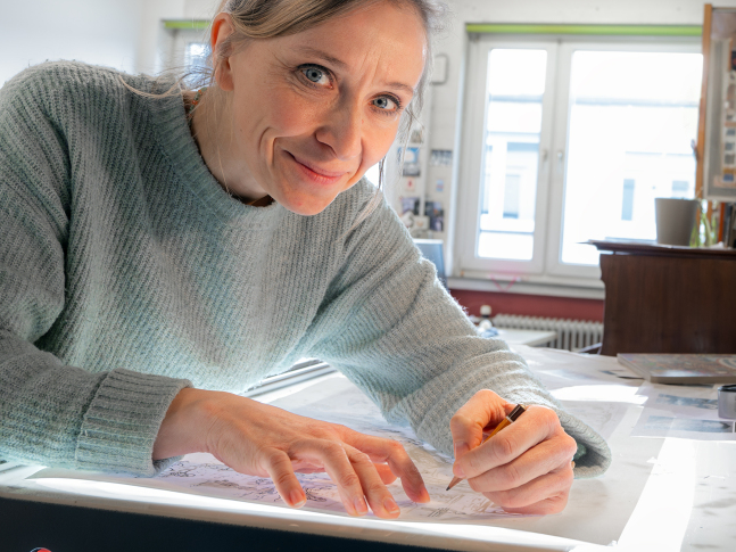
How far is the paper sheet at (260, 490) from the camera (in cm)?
68.5
